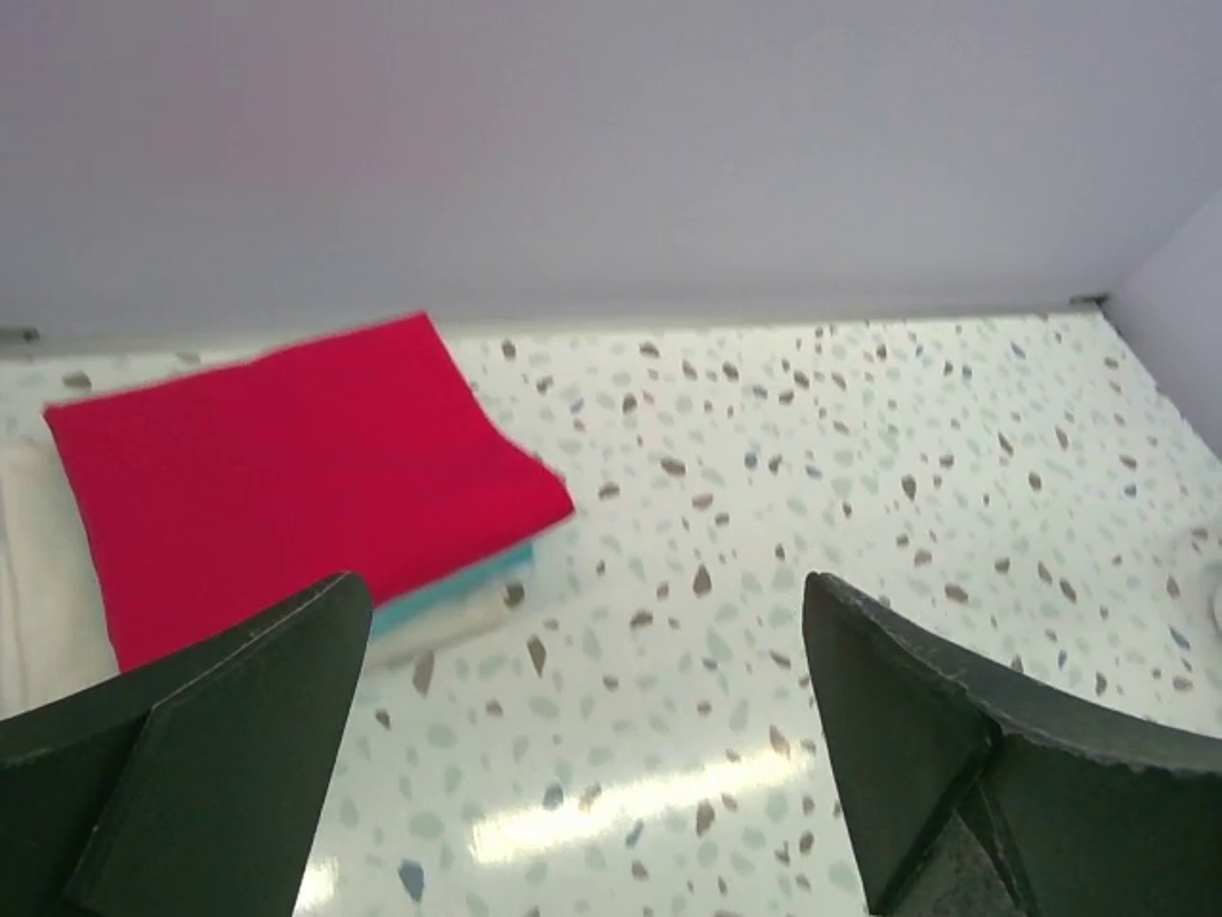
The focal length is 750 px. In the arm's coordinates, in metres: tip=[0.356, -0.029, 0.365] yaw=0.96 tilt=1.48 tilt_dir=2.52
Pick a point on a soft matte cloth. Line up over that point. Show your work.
Soft matte cloth: at (231, 486)
Where the gripper would land: (480, 863)
Offset right in the picture ≈ -0.173 m
Offset up in the picture ≈ 0.188 m
Picture right, in the arm's axes = (cos(yaw), sin(yaw)) = (cos(0.96), sin(0.96)) = (0.574, 0.819)
Picture up, in the arm's axes = (-sin(yaw), cos(yaw)) = (-0.819, 0.574)
Move = offset right * picture right + offset up * picture up = -0.173 * (0.574, 0.819) + 0.188 * (-0.819, 0.574) = (-0.253, -0.034) m
New position = tip + move = (0.356, -0.029) + (-0.253, -0.034) = (0.103, -0.063) m
Distance to move = sqrt((-0.253)^2 + (-0.034)^2) = 0.255 m
Lined up before moving (within 0.02 m)? 0.255 >= 0.02, so no
